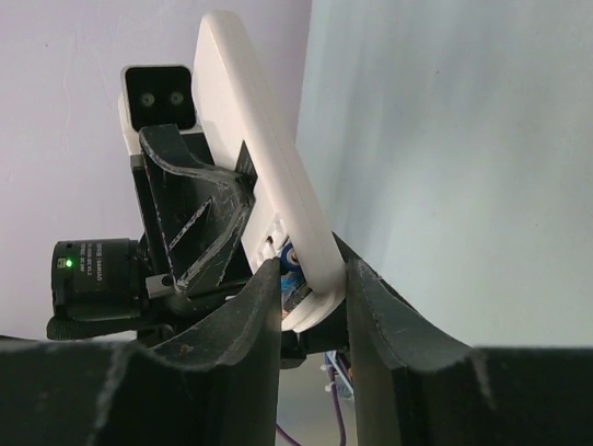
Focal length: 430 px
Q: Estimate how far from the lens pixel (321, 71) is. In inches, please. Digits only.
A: 23.5
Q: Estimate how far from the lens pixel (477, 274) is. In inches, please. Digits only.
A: 13.0
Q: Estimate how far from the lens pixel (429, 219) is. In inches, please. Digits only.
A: 15.1
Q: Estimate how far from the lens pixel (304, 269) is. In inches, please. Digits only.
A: 5.6
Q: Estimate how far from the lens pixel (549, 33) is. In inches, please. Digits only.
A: 10.4
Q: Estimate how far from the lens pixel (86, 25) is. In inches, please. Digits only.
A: 22.8
